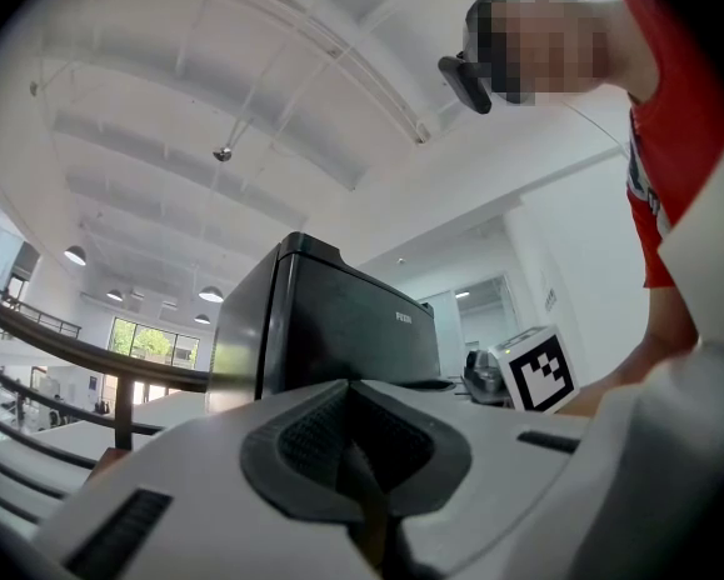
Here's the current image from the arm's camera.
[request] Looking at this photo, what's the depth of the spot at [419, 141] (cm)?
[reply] About 193.6 centimetres.
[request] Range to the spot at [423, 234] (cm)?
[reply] I'd estimate 166.2 centimetres.
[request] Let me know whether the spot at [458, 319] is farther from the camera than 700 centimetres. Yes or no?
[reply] No
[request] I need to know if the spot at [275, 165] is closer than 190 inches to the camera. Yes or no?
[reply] Yes
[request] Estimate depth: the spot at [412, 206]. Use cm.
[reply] 182.2 centimetres, roughly.
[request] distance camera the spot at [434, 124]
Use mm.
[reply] Roughly 1680 millimetres from the viewpoint.
